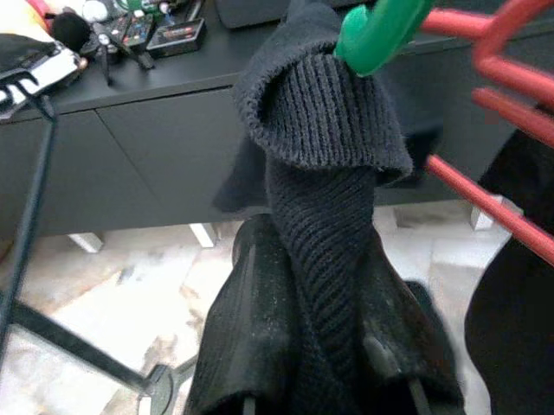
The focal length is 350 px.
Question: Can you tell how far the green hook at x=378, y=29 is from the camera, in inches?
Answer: Its depth is about 2.3 inches.

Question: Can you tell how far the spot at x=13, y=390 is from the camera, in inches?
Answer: Its depth is about 34.2 inches.

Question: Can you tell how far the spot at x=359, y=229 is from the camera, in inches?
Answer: Its depth is about 2.6 inches.

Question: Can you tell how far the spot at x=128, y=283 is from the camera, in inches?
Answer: Its depth is about 39.7 inches.

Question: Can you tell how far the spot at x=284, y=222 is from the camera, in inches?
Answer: Its depth is about 2.7 inches.

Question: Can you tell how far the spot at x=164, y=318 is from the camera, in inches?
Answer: Its depth is about 35.7 inches.

